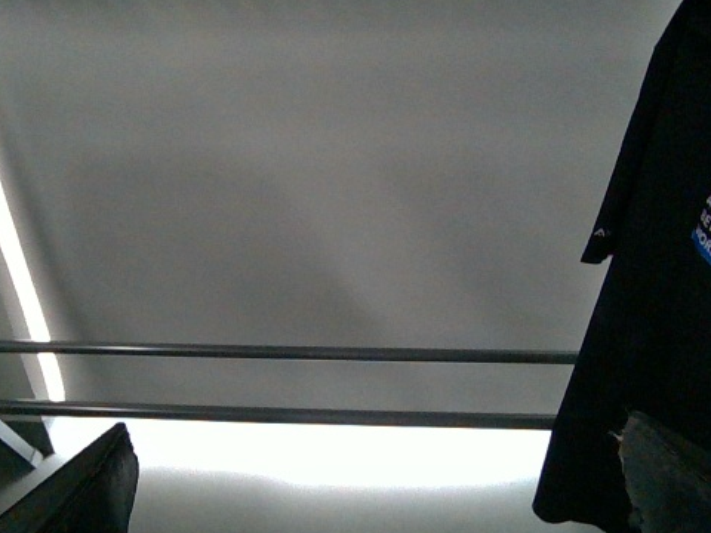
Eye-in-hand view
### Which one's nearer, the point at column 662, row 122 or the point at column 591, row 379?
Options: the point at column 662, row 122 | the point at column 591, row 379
the point at column 662, row 122

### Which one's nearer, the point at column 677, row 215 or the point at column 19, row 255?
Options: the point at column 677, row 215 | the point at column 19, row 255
the point at column 677, row 215

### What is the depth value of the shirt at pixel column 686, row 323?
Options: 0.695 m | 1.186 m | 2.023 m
0.695 m

